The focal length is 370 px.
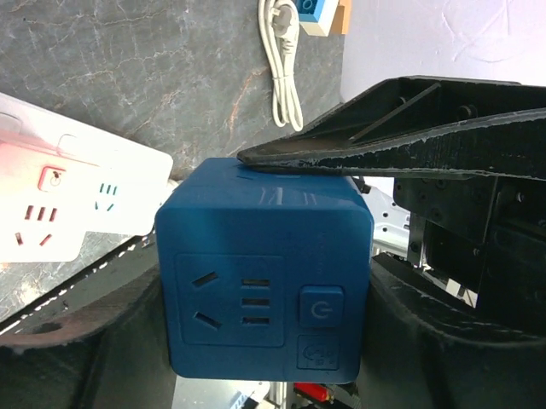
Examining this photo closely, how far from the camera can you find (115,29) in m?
0.288

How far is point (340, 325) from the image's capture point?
10.4 cm

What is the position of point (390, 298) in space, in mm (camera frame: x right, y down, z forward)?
(29, 23, 90)

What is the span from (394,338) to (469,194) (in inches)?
3.87

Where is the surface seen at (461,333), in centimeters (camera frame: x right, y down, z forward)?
(3.3, 2.3, 6.5)

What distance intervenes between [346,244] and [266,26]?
1.331 ft

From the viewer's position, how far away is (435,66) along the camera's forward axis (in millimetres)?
640

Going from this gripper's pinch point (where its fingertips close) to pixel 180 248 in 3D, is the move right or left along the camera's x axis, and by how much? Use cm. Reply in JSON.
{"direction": "left", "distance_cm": 2.2}

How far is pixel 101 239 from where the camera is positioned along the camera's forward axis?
33.5cm

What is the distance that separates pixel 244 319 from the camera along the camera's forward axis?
0.351 ft

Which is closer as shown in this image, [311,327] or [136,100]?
[311,327]

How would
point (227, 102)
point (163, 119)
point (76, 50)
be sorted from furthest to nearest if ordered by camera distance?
point (227, 102)
point (163, 119)
point (76, 50)

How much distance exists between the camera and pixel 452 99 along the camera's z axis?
13.5 centimetres

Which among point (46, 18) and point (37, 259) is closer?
point (37, 259)

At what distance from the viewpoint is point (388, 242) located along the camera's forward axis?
1.513ft

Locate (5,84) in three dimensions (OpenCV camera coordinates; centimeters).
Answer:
(-17.3, -7.7, 23.5)

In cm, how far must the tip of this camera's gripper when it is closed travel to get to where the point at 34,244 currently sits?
12.9

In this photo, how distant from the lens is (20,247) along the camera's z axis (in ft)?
0.604

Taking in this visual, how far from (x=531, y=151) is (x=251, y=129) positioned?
41.3 cm

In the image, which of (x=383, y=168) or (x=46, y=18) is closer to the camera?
(x=383, y=168)

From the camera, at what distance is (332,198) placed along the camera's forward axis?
102 millimetres

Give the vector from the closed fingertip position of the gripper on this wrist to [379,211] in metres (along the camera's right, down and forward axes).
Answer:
(0.137, -0.010, 0.317)

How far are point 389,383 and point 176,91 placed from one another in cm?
34.5

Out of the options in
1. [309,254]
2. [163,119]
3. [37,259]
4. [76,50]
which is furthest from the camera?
[163,119]

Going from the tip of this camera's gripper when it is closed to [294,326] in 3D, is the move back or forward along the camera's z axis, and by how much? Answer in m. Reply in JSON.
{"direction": "back", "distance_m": 0.043}

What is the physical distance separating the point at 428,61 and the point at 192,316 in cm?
67.3

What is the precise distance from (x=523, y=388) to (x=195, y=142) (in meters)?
0.394
